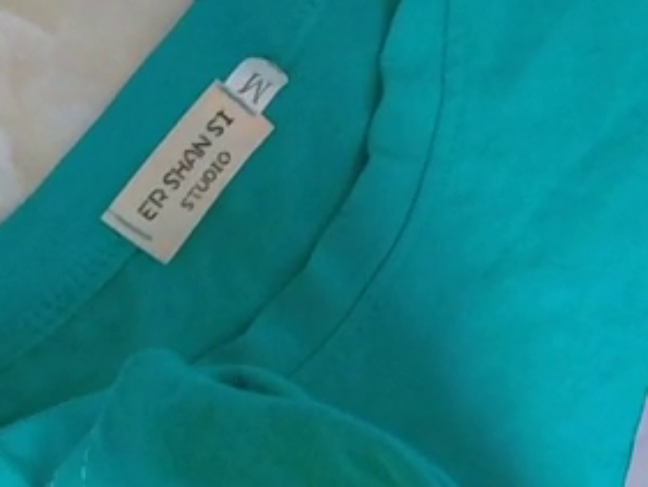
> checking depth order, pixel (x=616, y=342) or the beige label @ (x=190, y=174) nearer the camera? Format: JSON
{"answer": "beige label @ (x=190, y=174)"}
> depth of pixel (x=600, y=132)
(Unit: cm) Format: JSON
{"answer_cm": 23.5}
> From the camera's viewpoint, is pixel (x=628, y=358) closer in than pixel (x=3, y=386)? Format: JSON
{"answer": false}
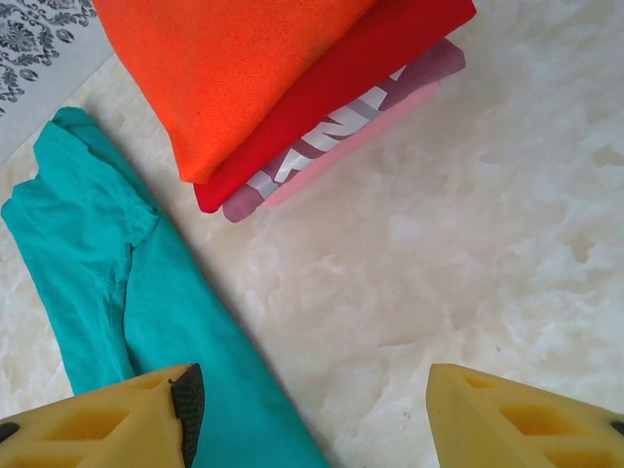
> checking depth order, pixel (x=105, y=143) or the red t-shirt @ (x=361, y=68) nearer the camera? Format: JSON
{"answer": "red t-shirt @ (x=361, y=68)"}
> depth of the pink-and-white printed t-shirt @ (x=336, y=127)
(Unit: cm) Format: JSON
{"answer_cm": 21.5}
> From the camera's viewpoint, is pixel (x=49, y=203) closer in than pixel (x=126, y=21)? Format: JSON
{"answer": false}
